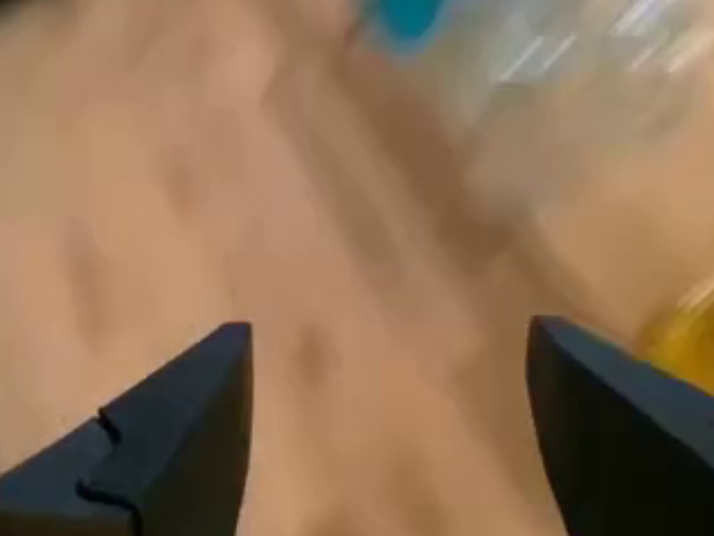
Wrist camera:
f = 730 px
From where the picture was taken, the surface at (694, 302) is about 0.44 metres away.
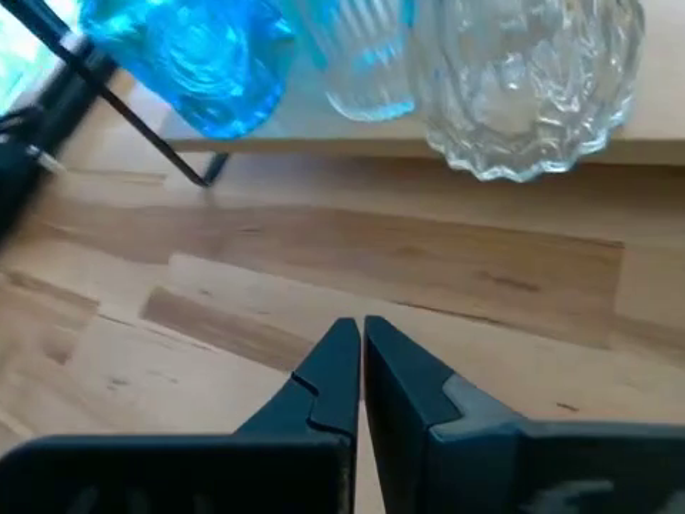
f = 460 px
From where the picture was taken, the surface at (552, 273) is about 0.18 metres away.
